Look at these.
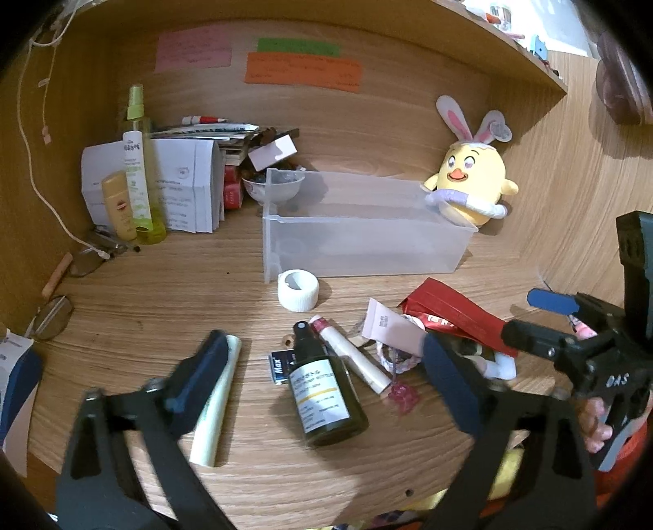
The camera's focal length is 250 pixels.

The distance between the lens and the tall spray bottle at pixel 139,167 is 22.9 centimeters.
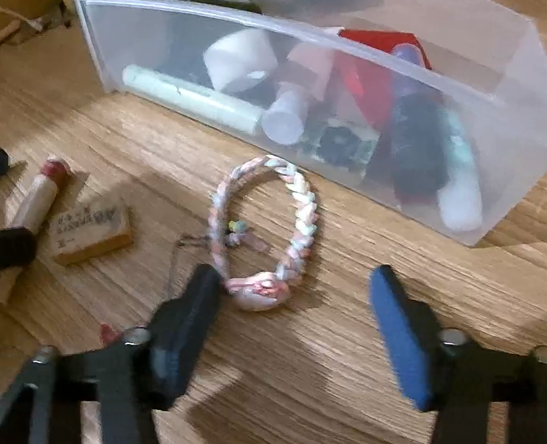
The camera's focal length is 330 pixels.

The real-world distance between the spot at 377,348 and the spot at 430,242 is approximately 5.6 centimeters.
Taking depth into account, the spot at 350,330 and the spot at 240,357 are 4.3 centimeters apart.
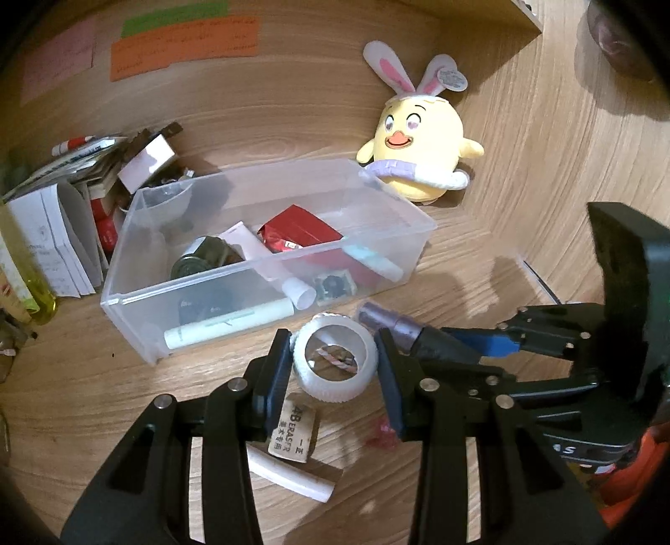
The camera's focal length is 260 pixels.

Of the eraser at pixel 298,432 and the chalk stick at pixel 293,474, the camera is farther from the eraser.
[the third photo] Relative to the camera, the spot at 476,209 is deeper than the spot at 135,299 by 26.8 centimeters.
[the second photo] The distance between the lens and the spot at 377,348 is 11.6 centimeters.
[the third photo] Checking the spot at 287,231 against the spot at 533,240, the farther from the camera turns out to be the spot at 533,240.
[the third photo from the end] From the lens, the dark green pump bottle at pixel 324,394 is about 13.1 centimeters away.
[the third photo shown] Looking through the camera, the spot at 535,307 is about 14.8 centimeters away.
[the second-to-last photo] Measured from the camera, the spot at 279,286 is 12.0 centimeters away.
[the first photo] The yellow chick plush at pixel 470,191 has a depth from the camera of 38.9 centimeters.
